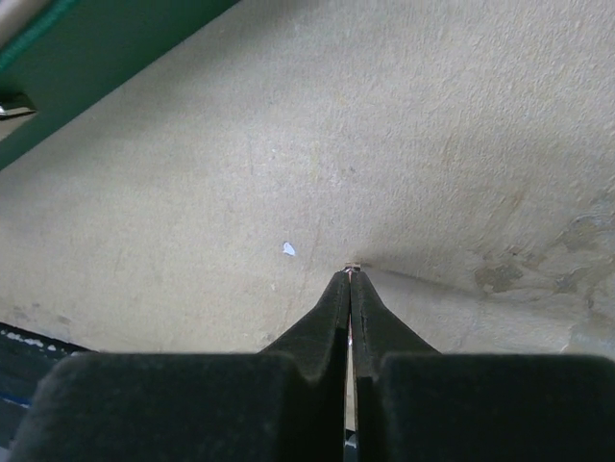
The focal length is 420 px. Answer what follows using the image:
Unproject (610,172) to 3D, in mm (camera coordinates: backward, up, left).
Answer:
(-113, 17, -89)

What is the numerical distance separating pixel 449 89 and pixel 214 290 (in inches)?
5.23

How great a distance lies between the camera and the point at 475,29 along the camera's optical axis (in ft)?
0.370

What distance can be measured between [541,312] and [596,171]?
53 millimetres

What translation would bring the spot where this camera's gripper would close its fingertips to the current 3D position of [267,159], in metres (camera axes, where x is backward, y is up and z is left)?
(-0.008, 0.044, 0.030)

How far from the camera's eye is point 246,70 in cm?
14.6

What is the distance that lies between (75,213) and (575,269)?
0.216 metres

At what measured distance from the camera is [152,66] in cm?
16.0

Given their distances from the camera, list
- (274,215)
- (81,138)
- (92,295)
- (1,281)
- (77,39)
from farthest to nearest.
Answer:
(1,281) > (92,295) > (81,138) > (274,215) > (77,39)

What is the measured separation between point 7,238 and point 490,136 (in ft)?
0.814

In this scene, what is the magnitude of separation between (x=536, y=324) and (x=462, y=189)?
0.058 m

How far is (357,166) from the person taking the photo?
14.4cm

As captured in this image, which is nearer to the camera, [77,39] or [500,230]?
[77,39]

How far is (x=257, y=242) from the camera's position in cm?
17.6

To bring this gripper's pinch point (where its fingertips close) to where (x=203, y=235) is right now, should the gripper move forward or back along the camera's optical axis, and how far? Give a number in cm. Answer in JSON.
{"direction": "forward", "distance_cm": 3.7}

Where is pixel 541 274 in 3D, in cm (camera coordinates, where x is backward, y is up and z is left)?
(-13.4, -1.5, -8.0)

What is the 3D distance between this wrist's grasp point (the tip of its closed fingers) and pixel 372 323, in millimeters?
55

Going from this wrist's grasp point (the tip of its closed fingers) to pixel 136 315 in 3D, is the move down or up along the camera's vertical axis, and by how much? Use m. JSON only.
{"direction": "down", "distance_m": 0.026}

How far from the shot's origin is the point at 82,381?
3.5 cm

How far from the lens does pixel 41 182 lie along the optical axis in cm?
21.0

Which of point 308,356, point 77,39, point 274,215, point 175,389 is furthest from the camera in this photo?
point 274,215

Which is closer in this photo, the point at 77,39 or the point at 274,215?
the point at 77,39

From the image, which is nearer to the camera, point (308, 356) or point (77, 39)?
point (308, 356)

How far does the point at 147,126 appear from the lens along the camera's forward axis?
0.172m

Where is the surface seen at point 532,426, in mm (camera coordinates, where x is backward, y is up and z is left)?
(-29, -14, -17)

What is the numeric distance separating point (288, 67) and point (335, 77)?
17 mm

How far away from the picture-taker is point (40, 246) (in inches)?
9.17
